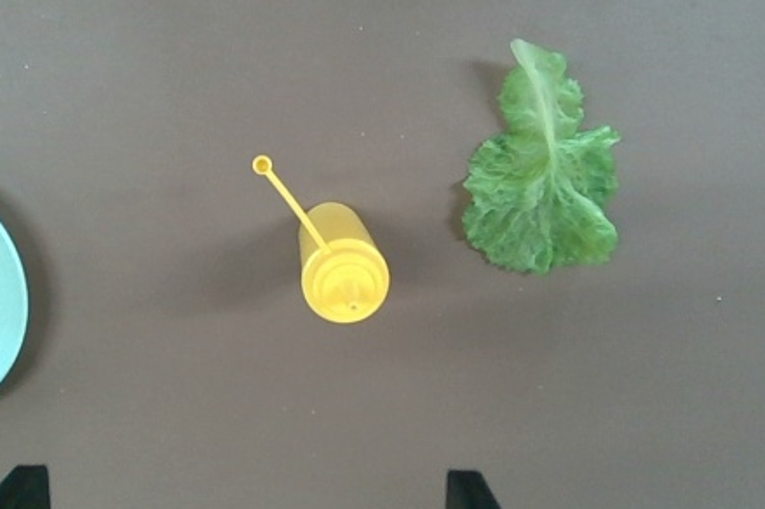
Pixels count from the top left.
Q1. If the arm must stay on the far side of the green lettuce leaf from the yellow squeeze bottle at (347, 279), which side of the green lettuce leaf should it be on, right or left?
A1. right

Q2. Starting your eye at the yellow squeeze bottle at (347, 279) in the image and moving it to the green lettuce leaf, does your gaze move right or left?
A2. right

